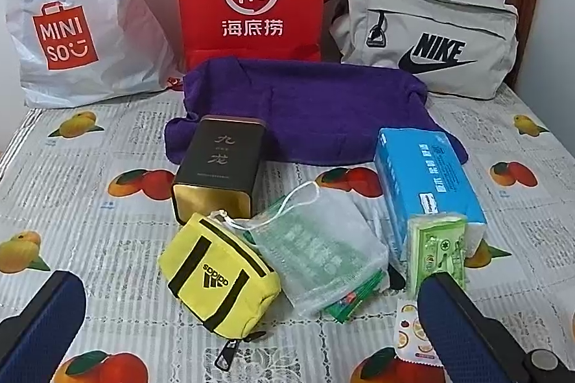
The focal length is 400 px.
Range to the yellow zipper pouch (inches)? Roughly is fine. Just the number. 13
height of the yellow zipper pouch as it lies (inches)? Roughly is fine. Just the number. 2
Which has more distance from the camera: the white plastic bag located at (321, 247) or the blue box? blue box
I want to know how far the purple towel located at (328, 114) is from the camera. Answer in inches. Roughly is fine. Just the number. 23
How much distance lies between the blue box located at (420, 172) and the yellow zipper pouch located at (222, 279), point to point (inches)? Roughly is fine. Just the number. 9
